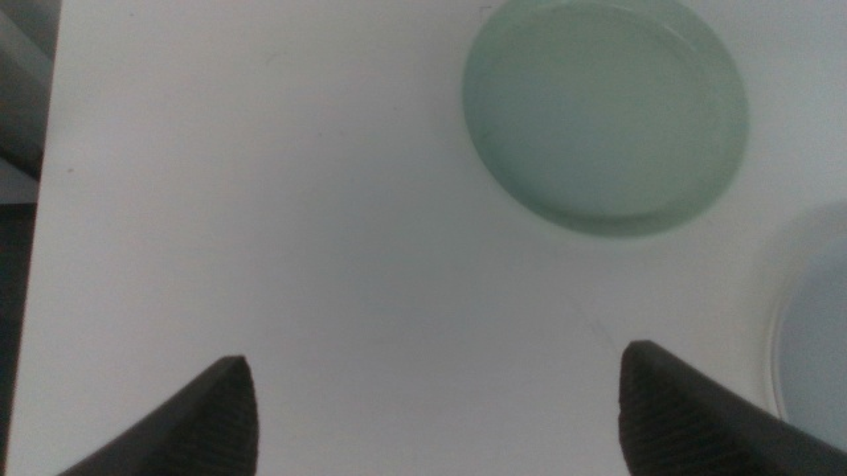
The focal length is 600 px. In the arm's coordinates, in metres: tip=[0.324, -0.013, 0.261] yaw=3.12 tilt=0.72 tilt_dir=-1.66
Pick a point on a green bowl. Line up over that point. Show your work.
Green bowl: pixel (605, 113)
Going straight down, the gripper lands at: (415, 425)
Error right in the image ≈ 0.133 m
Error up in the image ≈ 0.196 m
Image right, in the arm's axes = (cos(yaw), sin(yaw)) = (cos(3.12), sin(3.12)) = (-1.000, 0.022)
Image up, in the arm's axes = (-sin(yaw), cos(yaw)) = (-0.022, -1.000)
Move = error right · image right + error up · image up = 0.133 · (-1.000, 0.022) + 0.196 · (-0.022, -1.000) = (-0.137, -0.193) m
New position = tip + move = (0.324, -0.013) + (-0.137, -0.193) = (0.187, -0.206) m
Length of the move = √((-0.137)² + (-0.193)²) = 0.237 m
Lined up before the move (within 0.02 m)? 0.237 ≥ 0.02, so no
